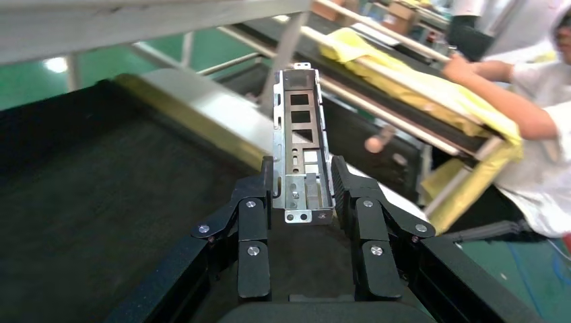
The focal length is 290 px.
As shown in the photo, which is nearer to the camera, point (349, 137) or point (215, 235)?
point (215, 235)

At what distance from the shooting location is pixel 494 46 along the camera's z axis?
1.563 m

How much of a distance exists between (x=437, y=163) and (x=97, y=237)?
4.302 feet

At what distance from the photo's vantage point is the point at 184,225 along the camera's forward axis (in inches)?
11.76

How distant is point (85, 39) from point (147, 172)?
161 millimetres

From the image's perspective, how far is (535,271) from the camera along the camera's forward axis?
1781mm

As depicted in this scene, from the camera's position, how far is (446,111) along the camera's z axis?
0.834m

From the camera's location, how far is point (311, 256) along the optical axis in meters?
0.325

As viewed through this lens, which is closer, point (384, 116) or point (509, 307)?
point (509, 307)

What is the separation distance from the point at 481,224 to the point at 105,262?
1122mm

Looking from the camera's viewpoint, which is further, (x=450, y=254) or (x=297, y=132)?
(x=297, y=132)

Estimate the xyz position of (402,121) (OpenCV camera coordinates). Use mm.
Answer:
(352, -132, 886)

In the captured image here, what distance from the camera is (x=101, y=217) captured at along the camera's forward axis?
0.273 meters

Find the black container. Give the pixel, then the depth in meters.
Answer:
(102, 202), 0.283 meters

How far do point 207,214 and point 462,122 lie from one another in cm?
80.2

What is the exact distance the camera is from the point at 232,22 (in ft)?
1.187

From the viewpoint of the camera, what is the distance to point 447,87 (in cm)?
87.9

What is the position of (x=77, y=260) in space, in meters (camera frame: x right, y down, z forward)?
(-0.173, 0.079, 0.240)
